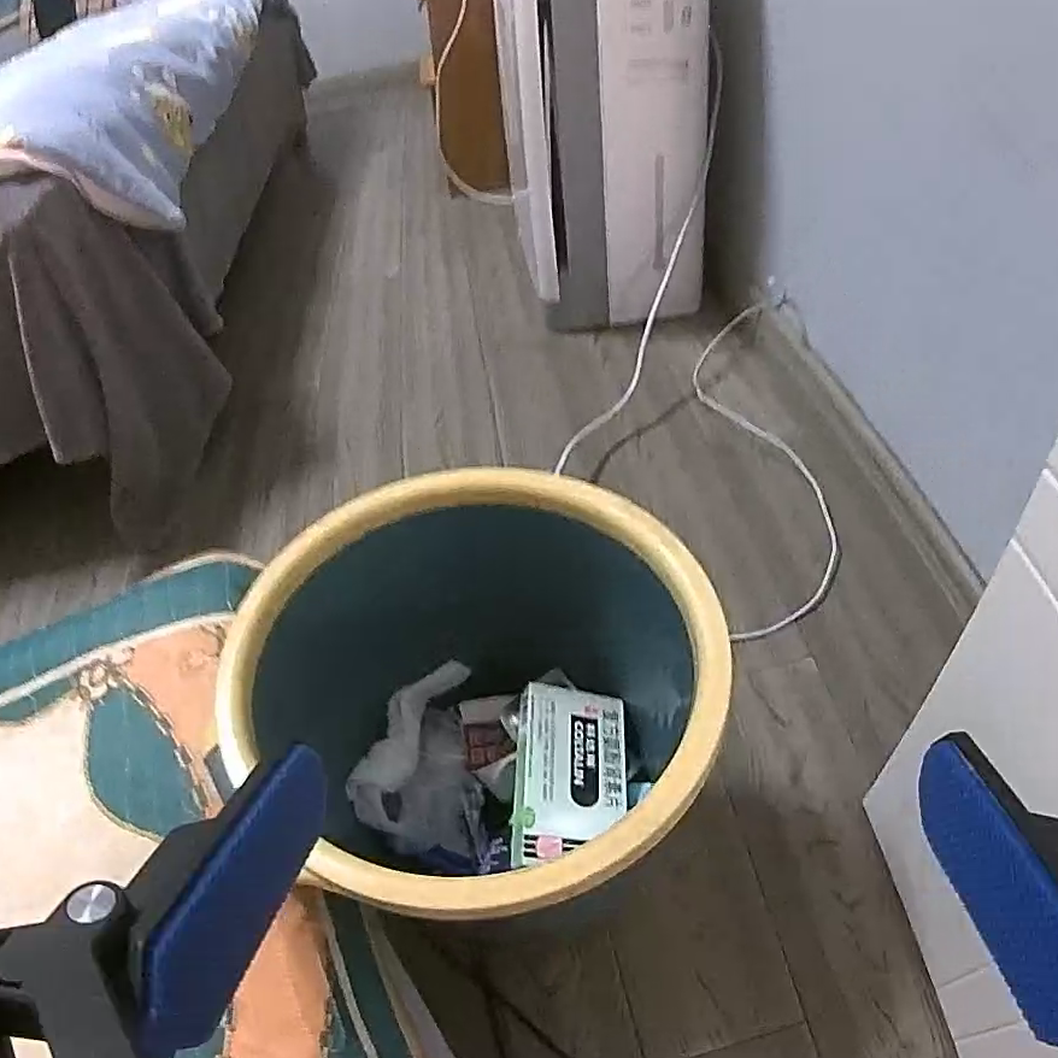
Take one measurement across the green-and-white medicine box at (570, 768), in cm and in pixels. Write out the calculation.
Real size ≈ 8.3 cm
Opposite edges: (504, 774), (627, 764)
Apparent size = sqrt((627 - 504)^2 + (774 - 764)^2) = 123 px
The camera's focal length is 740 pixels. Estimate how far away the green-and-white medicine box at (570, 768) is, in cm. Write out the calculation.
Distance = focal length * real size / apparent size = 740 * 8.3 / 123 = 49.9 cm
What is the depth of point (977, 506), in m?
0.609
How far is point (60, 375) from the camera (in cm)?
61.0
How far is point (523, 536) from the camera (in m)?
0.449
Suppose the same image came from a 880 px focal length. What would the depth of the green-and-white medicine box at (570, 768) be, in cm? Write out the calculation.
Distance = focal length * real size / apparent size = 880 * 8.3 / 123 = 59.4 cm
